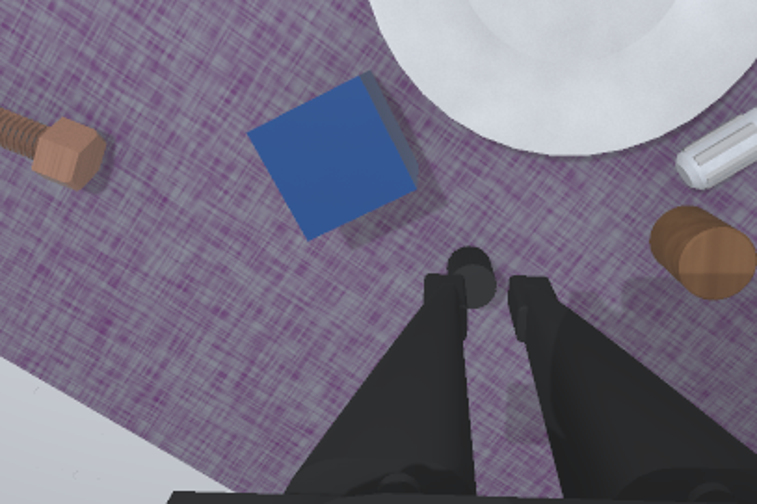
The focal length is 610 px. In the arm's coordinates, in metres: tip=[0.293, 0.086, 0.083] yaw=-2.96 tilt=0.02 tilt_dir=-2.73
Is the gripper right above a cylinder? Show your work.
Cylinder: at (703, 252)
Where the gripper would land: (461, 187)
Error right in the image ≈ 0.094 m
Error up in the image ≈ -0.017 m
Image right, in the arm's axes = (cos(yaw), sin(yaw)) = (cos(-2.96), sin(-2.96)) = (-0.984, -0.181)
Image up, in the arm's axes = (-sin(yaw), cos(yaw)) = (0.181, -0.984)
Move = error right * image right + error up * image up = 0.094 * (-0.984, -0.181) + (-0.017) * (0.181, -0.984) = (-0.096, 0.000) m
New position = tip + move = (0.293, 0.086) + (-0.096, 0.000) = (0.197, 0.086) m
Length of the move = sqrt((-0.096)^2 + 0.000^2) = 0.096 m
Lined up (within 0.02 m)? 0.096 >= 0.02, so no
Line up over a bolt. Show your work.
Bolt: at (49, 147)
Where the gripper would land: (461, 187)
Error right in the image ≈ -0.167 m
Error up in the image ≈ 0.020 m
Image right, in the arm's axes = (cos(yaw), sin(yaw)) = (cos(-2.96), sin(-2.96)) = (-0.984, -0.181)
Image up, in the arm's axes = (-sin(yaw), cos(yaw)) = (0.181, -0.984)
Move = error right * image right + error up * image up = -0.167 * (-0.984, -0.181) + 0.020 * (0.181, -0.984) = (0.168, 0.011) m
New position = tip + move = (0.293, 0.086) + (0.168, 0.011) = (0.461, 0.097) m
Length of the move = sqrt(0.168^2 + 0.011^2) = 0.168 m
Lined up already (within 0.02 m)? 0.168 >= 0.02, so no
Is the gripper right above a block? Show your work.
Block: at (337, 157)
Where the gripper would land: (461, 187)
Error right in the image ≈ -0.049 m
Error up in the image ≈ 0.021 m
Image right, in the arm's axes = (cos(yaw), sin(yaw)) = (cos(-2.96), sin(-2.96)) = (-0.984, -0.181)
Image up, in the arm's axes = (-sin(yaw), cos(yaw)) = (0.181, -0.984)
Move = error right * image right + error up * image up = -0.049 * (-0.984, -0.181) + 0.021 * (0.181, -0.984) = (0.052, -0.012) m
New position = tip + move = (0.293, 0.086) + (0.052, -0.012) = (0.345, 0.074) m
Length of the move = sqrt(0.052^2 + (-0.012)^2) = 0.053 m
Lined up (within 0.02 m)? 0.053 >= 0.02, so no
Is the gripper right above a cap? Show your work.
Cap: at (475, 274)
Where the gripper would land: (461, 187)
Error right in the image ≈ 0.005 m
Error up in the image ≈ -0.032 m
Image right, in the arm's axes = (cos(yaw), sin(yaw)) = (cos(-2.96), sin(-2.96)) = (-0.984, -0.181)
Image up, in the arm's axes = (-sin(yaw), cos(yaw)) = (0.181, -0.984)
Move = error right * image right + error up * image up = 0.005 * (-0.984, -0.181) + (-0.032) * (0.181, -0.984) = (-0.011, 0.031) m
New position = tip + move = (0.293, 0.086) + (-0.011, 0.031) = (0.282, 0.117) m
Length of the move = sqrt((-0.011)^2 + 0.031^2) = 0.033 m
Lined up (within 0.02 m)? 0.033 >= 0.02, so no
